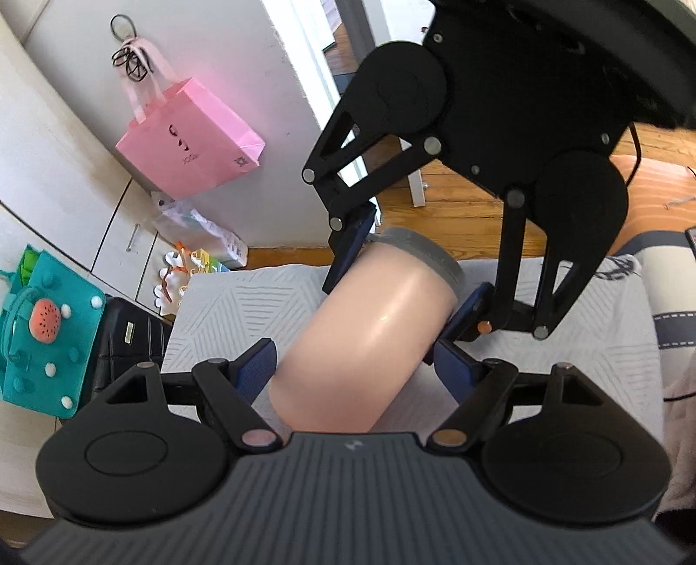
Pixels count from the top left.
How far is point (x=248, y=18) from where the picture was taken (centimetres)? Digits only.
42.0
Find the distance between point (x=327, y=322) and the camera. Report lengths in centimetres. Digits only.
14.1
What's the z-distance of point (x=102, y=324) from the camera (centimetres)? Digits only.
51.1
How far off is point (x=459, y=250) from whoever took this picture (centimetres)? Digits only.
94.8
Compute the depth difference, point (x=444, y=59) minus point (x=316, y=483). Report lengths in centimetres. Digits only.
4.8
Estimate depth: point (x=449, y=95). Report lengths in centimetres. Digits only.
10.2
How far is point (x=449, y=95) located from point (x=444, y=59) (centimetres)? Digits only.
1.4
I'd like to know the distance between point (x=248, y=18) and point (x=327, y=322). Report lengths in centimetres. Digits only.
57.1
